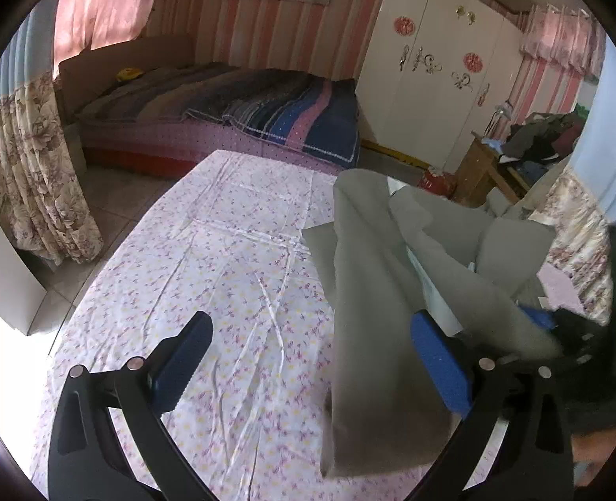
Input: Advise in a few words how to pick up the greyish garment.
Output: Pinch a loose fold and lift gently.
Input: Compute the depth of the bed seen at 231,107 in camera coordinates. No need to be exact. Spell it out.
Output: one thousand fifty-five millimetres
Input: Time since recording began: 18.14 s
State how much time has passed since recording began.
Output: 18.14 s have passed since recording began.
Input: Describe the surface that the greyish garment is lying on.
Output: It is lying on a pale cover with a small floral print.
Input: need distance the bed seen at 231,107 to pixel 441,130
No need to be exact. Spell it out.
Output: two thousand seventy-three millimetres
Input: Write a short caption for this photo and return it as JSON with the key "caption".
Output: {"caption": "Robot grippers near a greyish garment in a bedroom"}
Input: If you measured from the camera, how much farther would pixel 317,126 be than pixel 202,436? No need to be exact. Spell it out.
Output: nine hundred fifty-four millimetres
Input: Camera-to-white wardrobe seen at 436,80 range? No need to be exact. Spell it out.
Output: one thousand six hundred sixty-four millimetres
